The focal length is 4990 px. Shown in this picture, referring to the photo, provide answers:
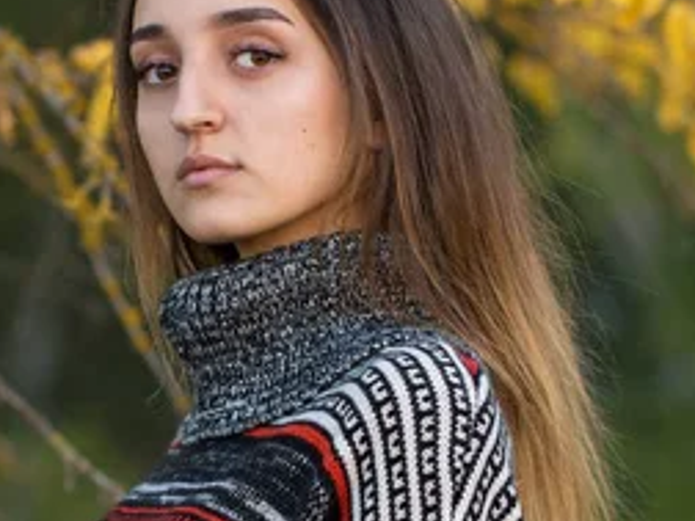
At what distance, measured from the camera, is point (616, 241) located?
19.1 meters

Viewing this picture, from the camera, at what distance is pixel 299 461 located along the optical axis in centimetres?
323

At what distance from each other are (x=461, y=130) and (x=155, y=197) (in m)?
0.53

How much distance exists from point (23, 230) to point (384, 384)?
13.8 metres

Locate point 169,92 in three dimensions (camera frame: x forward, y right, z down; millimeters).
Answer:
(3647, -130, -123)

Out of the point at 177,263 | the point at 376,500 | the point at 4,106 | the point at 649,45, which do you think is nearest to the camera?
the point at 376,500

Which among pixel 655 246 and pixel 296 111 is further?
pixel 655 246

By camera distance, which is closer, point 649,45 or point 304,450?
point 304,450

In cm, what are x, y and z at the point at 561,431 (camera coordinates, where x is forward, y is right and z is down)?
(355, 15, 12)

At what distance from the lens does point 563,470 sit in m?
3.57

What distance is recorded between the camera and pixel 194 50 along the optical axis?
3.58 metres

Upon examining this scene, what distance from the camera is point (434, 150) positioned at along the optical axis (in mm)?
3554

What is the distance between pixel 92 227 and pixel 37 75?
181 millimetres

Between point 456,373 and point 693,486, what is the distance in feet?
48.4

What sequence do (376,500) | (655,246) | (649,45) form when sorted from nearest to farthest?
(376,500)
(649,45)
(655,246)

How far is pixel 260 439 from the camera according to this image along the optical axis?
333 centimetres

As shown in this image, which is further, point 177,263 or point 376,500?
point 177,263

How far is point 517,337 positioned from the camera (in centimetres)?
354

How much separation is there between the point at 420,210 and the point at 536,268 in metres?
0.13

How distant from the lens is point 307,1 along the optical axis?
3563 millimetres

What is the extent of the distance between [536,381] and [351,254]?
0.16 meters

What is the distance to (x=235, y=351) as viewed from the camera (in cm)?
354

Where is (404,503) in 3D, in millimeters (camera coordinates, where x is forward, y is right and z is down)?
(3198, 36, 155)
